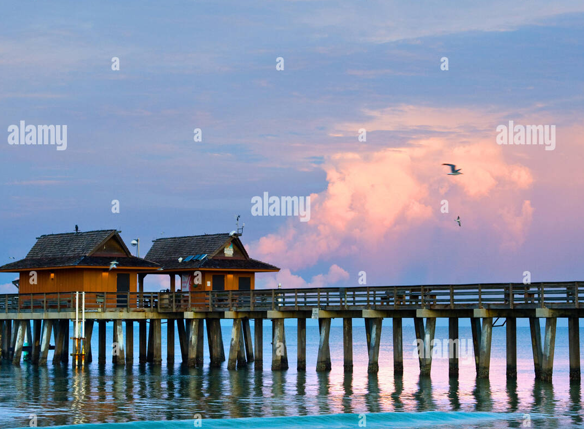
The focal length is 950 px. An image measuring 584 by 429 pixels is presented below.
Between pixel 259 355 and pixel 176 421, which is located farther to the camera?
pixel 259 355

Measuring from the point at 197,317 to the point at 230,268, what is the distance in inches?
159

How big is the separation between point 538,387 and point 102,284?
2047 cm

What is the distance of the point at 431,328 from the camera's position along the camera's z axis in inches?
1360

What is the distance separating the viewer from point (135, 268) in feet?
144

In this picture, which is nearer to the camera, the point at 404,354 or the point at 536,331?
the point at 536,331

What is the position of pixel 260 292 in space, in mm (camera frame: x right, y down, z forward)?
(-1317, 3236, 39088)

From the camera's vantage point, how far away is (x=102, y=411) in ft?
90.7

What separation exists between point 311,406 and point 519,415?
625 centimetres

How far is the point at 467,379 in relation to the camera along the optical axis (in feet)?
127

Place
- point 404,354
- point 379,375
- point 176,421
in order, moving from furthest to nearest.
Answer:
point 404,354, point 379,375, point 176,421

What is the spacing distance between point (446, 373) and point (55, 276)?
18854mm

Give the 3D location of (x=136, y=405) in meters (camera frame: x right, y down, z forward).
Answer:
(-4.80, 5.91, 29.09)

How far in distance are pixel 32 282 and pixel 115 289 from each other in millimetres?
4785

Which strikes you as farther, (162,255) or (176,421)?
(162,255)

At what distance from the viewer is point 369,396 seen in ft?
104

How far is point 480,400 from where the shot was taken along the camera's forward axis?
30.5 metres

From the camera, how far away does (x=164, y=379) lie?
37851mm

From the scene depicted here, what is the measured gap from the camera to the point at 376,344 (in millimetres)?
37512

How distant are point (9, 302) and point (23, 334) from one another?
193cm

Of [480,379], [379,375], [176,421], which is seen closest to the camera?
[176,421]

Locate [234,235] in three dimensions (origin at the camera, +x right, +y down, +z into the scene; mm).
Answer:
(-2765, 1025, 45803)

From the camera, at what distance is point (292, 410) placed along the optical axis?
2797 centimetres
